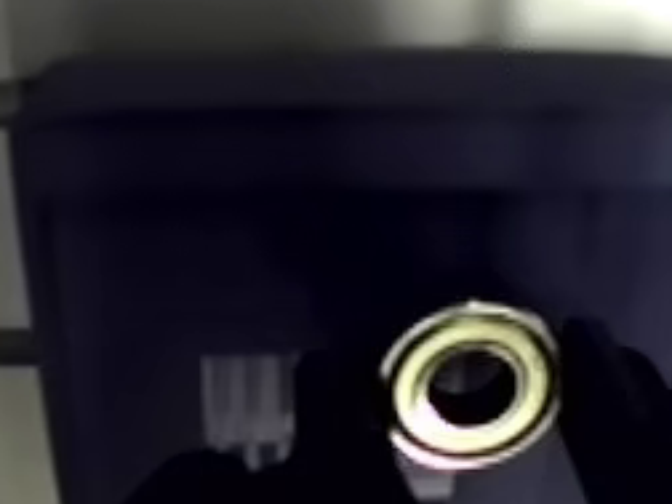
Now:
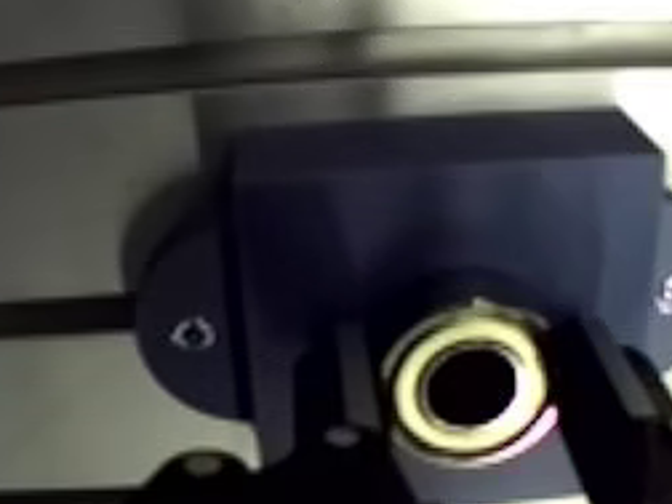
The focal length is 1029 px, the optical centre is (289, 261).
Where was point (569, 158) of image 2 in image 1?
out of view
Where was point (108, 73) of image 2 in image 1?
out of view
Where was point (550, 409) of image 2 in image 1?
moved
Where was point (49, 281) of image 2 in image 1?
out of view
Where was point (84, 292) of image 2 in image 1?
out of view
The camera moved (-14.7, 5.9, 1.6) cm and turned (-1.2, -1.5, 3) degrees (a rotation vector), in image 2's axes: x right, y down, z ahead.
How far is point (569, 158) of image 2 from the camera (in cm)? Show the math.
Same point in image 1: out of view, so can't triangulate
Estimated depth ~ 16.8 cm
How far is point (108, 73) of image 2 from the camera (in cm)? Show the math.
Same point in image 1: out of view, so can't triangulate
Estimated depth ~ 18.8 cm
